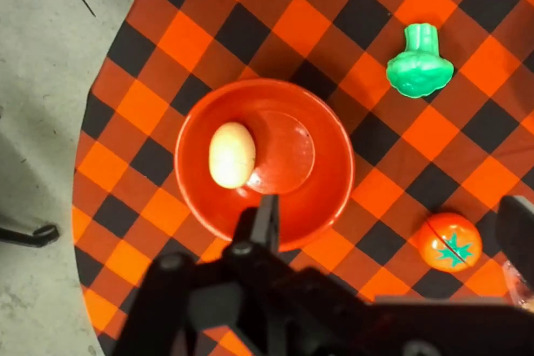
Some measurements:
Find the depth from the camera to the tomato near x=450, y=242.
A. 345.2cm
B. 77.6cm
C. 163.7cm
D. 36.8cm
D
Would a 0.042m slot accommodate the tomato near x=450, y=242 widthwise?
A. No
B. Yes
A
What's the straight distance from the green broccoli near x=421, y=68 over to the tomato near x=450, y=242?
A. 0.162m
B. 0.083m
A
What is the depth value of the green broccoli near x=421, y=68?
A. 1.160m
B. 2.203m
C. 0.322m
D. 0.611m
C
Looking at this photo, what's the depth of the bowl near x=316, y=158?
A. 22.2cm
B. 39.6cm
B
